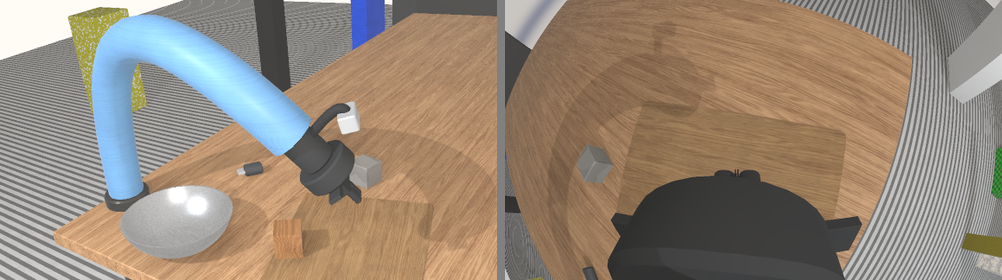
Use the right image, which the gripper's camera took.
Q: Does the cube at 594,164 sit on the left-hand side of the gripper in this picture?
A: yes
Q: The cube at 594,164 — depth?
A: approx. 24.2cm
